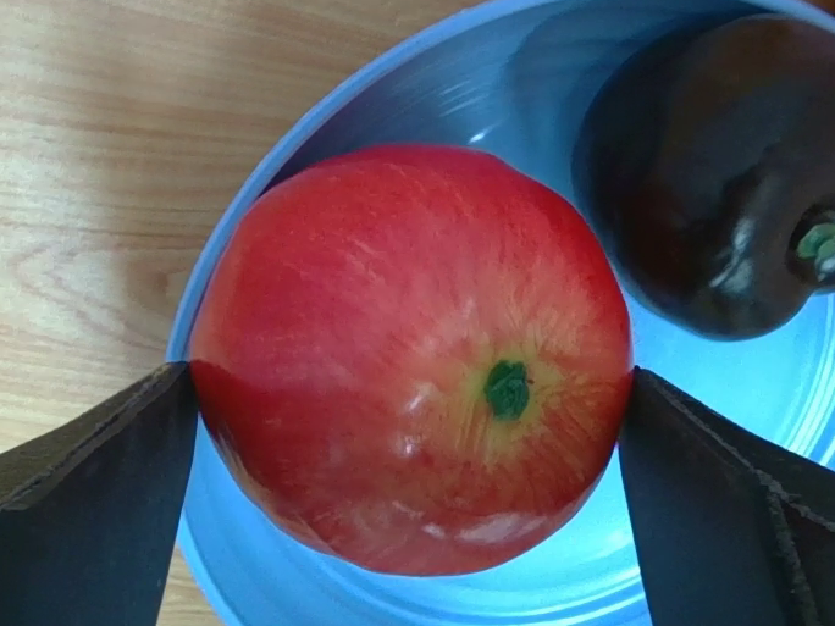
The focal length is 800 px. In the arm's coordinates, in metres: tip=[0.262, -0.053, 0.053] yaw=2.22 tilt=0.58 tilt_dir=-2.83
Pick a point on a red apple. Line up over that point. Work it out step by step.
Red apple: pixel (409, 355)
Spot straight below the gripper: (407, 390)
Offset right in the image ≈ -0.006 m
Offset up in the image ≈ 0.020 m
Image right, in the arm's axes = (cos(yaw), sin(yaw)) = (cos(2.22), sin(2.22)) = (-0.605, 0.797)
Image up, in the arm's axes = (-sin(yaw), cos(yaw)) = (-0.797, -0.605)
Move = offset right · image right + offset up · image up = -0.006 · (-0.605, 0.797) + 0.020 · (-0.797, -0.605) = (-0.012, -0.017) m
New position = tip + move = (0.262, -0.053) + (-0.012, -0.017) = (0.250, -0.070) m
Distance to move = √((-0.012)² + (-0.017)²) = 0.021 m
Lined up already (within 0.02 m)? 0.021 ≥ 0.02, so no
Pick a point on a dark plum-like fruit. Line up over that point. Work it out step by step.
Dark plum-like fruit: pixel (747, 172)
Spot straight below the gripper: (407, 390)
Offset right in the image ≈ 0.055 m
Offset up in the image ≈ 0.042 m
Image right, in the arm's axes = (cos(yaw), sin(yaw)) = (cos(2.22), sin(2.22)) = (-0.605, 0.797)
Image up, in the arm's axes = (-sin(yaw), cos(yaw)) = (-0.797, -0.605)
Move = offset right · image right + offset up · image up = 0.055 · (-0.605, 0.797) + 0.042 · (-0.797, -0.605) = (-0.067, 0.018) m
New position = tip + move = (0.262, -0.053) + (-0.067, 0.018) = (0.195, -0.035) m
Distance to move = √((-0.067)² + 0.018²) = 0.069 m
Lined up already (within 0.02 m)? 0.069 ≥ 0.02, so no
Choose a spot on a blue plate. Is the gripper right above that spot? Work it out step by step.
Blue plate: pixel (580, 592)
Spot straight below the gripper: (407, 390)
Offset right in the image ≈ 0.062 m
Offset up in the image ≈ -0.095 m
Image right, in the arm's axes = (cos(yaw), sin(yaw)) = (cos(2.22), sin(2.22)) = (-0.605, 0.797)
Image up, in the arm's axes = (-sin(yaw), cos(yaw)) = (-0.797, -0.605)
Move = offset right · image right + offset up · image up = 0.062 · (-0.605, 0.797) + (-0.095) · (-0.797, -0.605) = (0.038, 0.107) m
New position = tip + move = (0.262, -0.053) + (0.038, 0.107) = (0.300, 0.054) m
Distance to move = √(0.038² + 0.107²) = 0.114 m
Lined up (within 0.02 m)? 0.114 ≥ 0.02, so no
